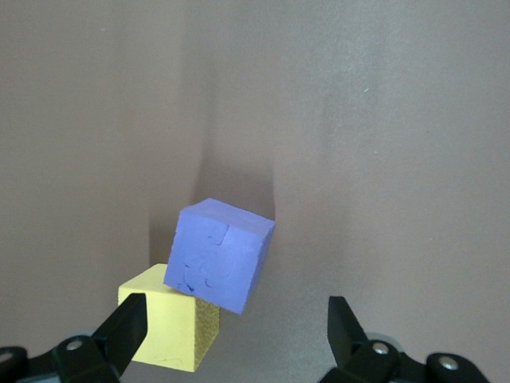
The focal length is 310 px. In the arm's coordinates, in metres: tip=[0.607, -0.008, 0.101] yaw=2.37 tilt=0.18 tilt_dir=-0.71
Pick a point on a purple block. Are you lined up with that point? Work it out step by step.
Purple block: pixel (221, 239)
Where the gripper would land: (256, 275)
Gap right in the image ≈ -0.023 m
Gap up in the image ≈ 0.026 m
Image right, in the arm's axes = (cos(yaw), sin(yaw)) = (cos(2.37), sin(2.37)) = (-0.717, 0.697)
Image up, in the arm's axes = (-sin(yaw), cos(yaw)) = (-0.697, -0.717)
Move = gap right × image right + gap up × image up = -0.023 × (-0.717, 0.697) + 0.026 × (-0.697, -0.717) = (-0.002, -0.035) m
New position = tip + move = (0.607, -0.008) + (-0.002, -0.035) = (0.605, -0.043) m
Distance to move = √((-0.002)² + (-0.035)²) = 0.035 m
Lined up (within 0.02 m)? 0.035 ≥ 0.02, so no
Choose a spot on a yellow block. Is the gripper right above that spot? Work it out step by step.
Yellow block: pixel (183, 322)
Where the gripper would land: (256, 275)
Gap right in the image ≈ -0.055 m
Gap up in the image ≈ -0.037 m
Image right, in the arm's axes = (cos(yaw), sin(yaw)) = (cos(2.37), sin(2.37)) = (-0.717, 0.697)
Image up, in the arm's axes = (-sin(yaw), cos(yaw)) = (-0.697, -0.717)
Move = gap right × image right + gap up × image up = -0.055 × (-0.717, 0.697) + (-0.037) × (-0.697, -0.717) = (0.065, -0.012) m
New position = tip + move = (0.607, -0.008) + (0.065, -0.012) = (0.672, -0.020) m
Distance to move = √(0.065² + (-0.012)²) = 0.066 m
Lined up (within 0.02 m)? 0.066 ≥ 0.02, so no
